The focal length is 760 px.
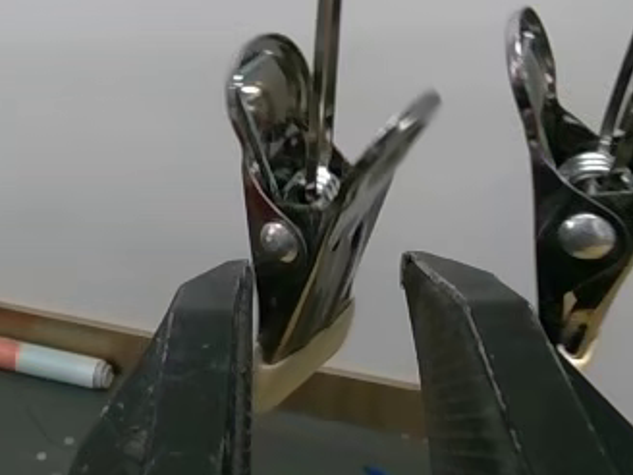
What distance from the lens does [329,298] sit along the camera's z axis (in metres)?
0.11

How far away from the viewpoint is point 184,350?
0.08 meters

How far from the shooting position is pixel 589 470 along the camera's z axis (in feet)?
0.22

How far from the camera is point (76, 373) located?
1.10m

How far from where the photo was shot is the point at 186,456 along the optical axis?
0.213 feet

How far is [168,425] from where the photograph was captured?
0.221ft

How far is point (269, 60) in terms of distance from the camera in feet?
0.38

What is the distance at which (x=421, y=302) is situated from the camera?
0.10 m
